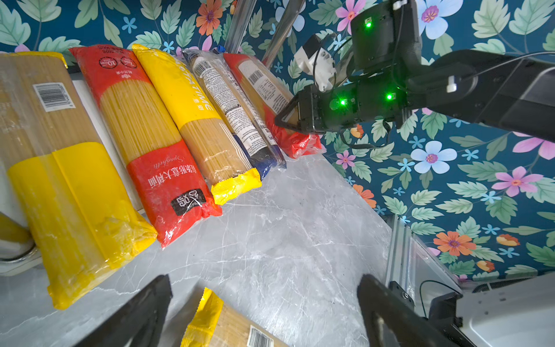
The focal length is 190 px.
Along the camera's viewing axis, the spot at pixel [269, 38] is 568 mm out.
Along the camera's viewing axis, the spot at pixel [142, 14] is 373 mm out.
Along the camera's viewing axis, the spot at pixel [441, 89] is 193 mm out.
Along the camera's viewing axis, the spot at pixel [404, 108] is 232 mm out.
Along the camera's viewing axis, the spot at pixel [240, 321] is 260 mm out.
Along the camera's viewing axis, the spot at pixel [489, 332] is 251 mm out.
